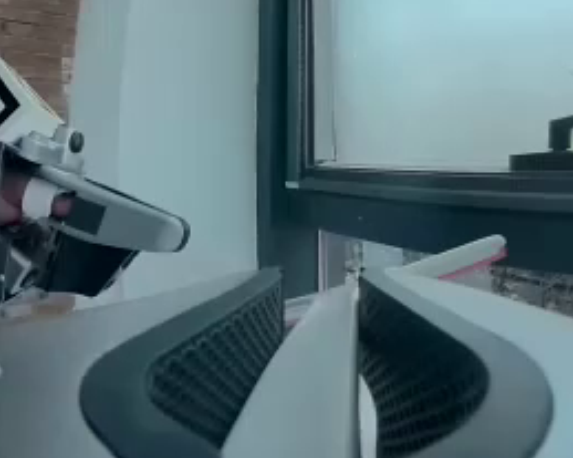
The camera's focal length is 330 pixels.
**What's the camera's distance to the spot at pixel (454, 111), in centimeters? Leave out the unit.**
42

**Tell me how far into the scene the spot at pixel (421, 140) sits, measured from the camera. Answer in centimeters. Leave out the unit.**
47

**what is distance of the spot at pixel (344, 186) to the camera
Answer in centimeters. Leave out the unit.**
51

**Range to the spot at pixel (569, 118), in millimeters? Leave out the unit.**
284

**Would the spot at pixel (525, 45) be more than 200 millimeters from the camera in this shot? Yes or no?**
yes

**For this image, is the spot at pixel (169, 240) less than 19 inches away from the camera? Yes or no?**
yes

